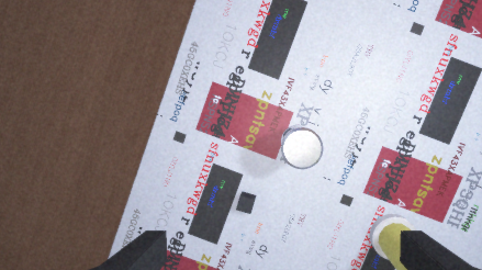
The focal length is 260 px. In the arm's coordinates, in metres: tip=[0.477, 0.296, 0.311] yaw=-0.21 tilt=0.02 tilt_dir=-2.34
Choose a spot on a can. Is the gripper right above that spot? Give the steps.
Can: pixel (301, 147)
Going straight down, the gripper lands at: (280, 144)
Gap right in the picture ≈ 0.032 m
Gap up in the picture ≈ 0.010 m
Picture right, in the arm's axes = (cos(yaw), sin(yaw)) = (cos(-0.21), sin(-0.21)) = (0.978, -0.208)
Picture up, in the arm's axes = (-sin(yaw), cos(yaw)) = (0.208, 0.978)
Move = gap right × picture right + gap up × picture up = 0.032 × (0.978, -0.208) + 0.010 × (0.208, 0.978) = (0.033, 0.003) m
New position = tip + move = (0.477, 0.296) + (0.033, 0.003) = (0.510, 0.299) m
Length of the move = √(0.033² + 0.003²) = 0.033 m
Lined up (within 0.02 m)? 0.033 ≥ 0.02, so no
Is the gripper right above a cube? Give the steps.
Cube: pixel (246, 202)
Going straight down, the gripper lands at: (280, 144)
Gap right in the picture ≈ -0.068 m
Gap up in the picture ≈ -0.110 m
Picture right, in the arm's axes = (cos(yaw), sin(yaw)) = (cos(-0.21), sin(-0.21)) = (0.978, -0.208)
Picture up, in the arm's axes = (-sin(yaw), cos(yaw)) = (0.208, 0.978)
Move = gap right × picture right + gap up × picture up = -0.068 × (0.978, -0.208) + (-0.110) × (0.208, 0.978) = (-0.089, -0.093) m
New position = tip + move = (0.477, 0.296) + (-0.089, -0.093) = (0.388, 0.203) m
Length of the move = √((-0.089)² + (-0.093)²) = 0.129 m
Lined up (within 0.02 m)? 0.129 ≥ 0.02, so no
